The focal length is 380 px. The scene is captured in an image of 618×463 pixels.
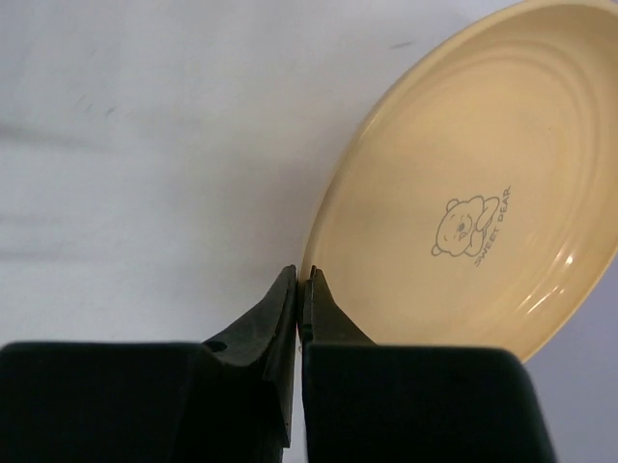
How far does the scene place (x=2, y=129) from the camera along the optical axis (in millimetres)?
150

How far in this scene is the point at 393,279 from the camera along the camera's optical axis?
0.562 ft

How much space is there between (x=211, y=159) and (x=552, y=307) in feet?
0.685

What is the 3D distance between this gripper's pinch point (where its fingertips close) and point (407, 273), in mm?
54

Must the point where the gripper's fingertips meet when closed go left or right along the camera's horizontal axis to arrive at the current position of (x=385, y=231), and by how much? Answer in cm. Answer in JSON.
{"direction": "right", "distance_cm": 3.4}

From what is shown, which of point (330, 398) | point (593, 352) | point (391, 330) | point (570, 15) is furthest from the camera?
point (593, 352)

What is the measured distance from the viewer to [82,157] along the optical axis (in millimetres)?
166

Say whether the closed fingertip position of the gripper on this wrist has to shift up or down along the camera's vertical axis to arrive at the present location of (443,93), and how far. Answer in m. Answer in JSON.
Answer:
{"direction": "up", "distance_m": 0.068}

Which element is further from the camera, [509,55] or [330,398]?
[509,55]

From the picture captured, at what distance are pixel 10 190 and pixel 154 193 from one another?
0.185 feet

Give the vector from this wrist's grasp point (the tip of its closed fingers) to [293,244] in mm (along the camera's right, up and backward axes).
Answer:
(-9, 9, -85)

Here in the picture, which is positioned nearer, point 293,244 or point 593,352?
point 293,244

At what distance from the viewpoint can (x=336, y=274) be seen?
153 millimetres

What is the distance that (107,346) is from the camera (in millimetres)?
34

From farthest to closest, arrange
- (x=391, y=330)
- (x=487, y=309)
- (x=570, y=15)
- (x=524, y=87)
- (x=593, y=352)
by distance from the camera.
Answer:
(x=593, y=352), (x=487, y=309), (x=391, y=330), (x=524, y=87), (x=570, y=15)

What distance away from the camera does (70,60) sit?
0.503 ft

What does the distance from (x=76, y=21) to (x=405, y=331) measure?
0.650ft

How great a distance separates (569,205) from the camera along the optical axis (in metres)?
0.204

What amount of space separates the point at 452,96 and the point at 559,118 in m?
0.068

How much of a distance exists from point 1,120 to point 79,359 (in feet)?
0.543

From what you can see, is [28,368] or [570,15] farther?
[570,15]

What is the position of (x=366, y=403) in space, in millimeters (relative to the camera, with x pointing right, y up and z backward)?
(4, -14, -30)

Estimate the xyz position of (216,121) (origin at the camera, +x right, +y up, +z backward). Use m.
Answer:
(-0.051, 0.055, -0.193)

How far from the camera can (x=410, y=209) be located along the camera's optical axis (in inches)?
6.27

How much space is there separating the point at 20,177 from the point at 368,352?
0.183 m

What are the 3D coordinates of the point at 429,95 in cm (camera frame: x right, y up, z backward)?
(4.0, 4.8, -13.5)

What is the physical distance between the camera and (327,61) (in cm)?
21.4
